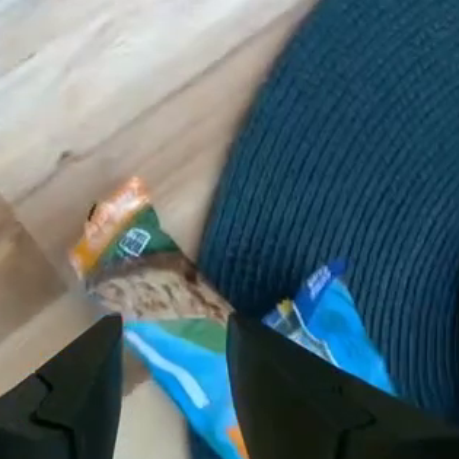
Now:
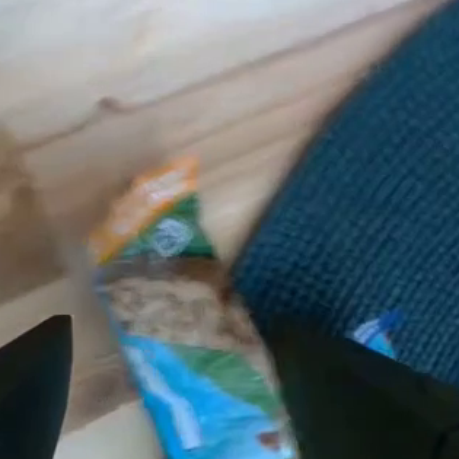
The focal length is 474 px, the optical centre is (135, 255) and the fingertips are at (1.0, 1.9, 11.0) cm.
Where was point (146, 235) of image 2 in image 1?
[117, 244]
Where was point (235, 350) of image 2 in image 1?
[208, 316]
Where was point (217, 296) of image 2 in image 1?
[183, 278]
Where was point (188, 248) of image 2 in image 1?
[153, 246]
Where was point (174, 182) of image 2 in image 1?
[129, 201]
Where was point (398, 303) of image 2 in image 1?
[352, 251]
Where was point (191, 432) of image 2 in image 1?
[198, 392]
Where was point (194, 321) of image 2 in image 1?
[169, 300]
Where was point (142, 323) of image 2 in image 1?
[129, 311]
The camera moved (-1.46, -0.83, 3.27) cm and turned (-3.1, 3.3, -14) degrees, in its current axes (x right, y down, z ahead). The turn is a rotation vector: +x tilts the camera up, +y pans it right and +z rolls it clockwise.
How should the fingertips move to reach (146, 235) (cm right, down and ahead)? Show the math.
In image 1: (117, 244)
Lens distortion: small
Without the rotation = (117, 244) rotated by (3.1, -3.3, 14) degrees = (96, 211)
Disparity in x = 96 - 146 = -50 px
Pixels from centre = 96 - 135 = -39 px
Depth = (focal length × move right - pixels from centre × move ahead) / disparity = (474 × (-1.46) - (-39) × 3.27) / (-50) = (-692.04 - (-127.53)) / (-50) = -564.51 / (-50) = 11.3 cm
Right of the camera = (x - centre x) × depth / focal length = (146 - 135) × 11.3 / 474 = 0.3 cm
Down from the camera = (y - centre y) × depth / focal length = (235 - 255) × 11.3 / 474 = -0.5 cm
Offset = (right, down, depth) - fingertips = (0.3, -0.5, 11.3) - (1.0, 1.9, 11.0) = (-0.7, -2.4, 0.3) cm
Would closing now pinch that exact spot? no
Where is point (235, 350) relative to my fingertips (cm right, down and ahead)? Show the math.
In image 1: (208, 316)
Lens distortion: small
Without the rotation = (208, 316) rotated by (3.1, -3.3, 14) degrees = (167, 302)
Disparity in x = 167 - 235 = -68 px
Pixels from centre = 167 - 135 = 32 px
Depth = (focal length × move right - pixels from centre × move ahead) / disparity = (474 × (-1.46) - 32 × 3.27) / (-68) = (-692.04 - 104.64) / (-68) = -796.68 / (-68) = 11.7 cm
Right of the camera = (x - centre x) × depth / focal length = (235 - 135) × 11.7 / 474 = 2.5 cm
Down from the camera = (y - centre y) × depth / focal length = (350 - 255) × 11.7 / 474 = 2.3 cm
Offset = (right, down, depth) - fingertips = (2.5, 2.3, 11.7) - (1.0, 1.9, 11.0) = (1.5, 0.4, 0.7) cm
Would closing now pinch that exact spot? maybe
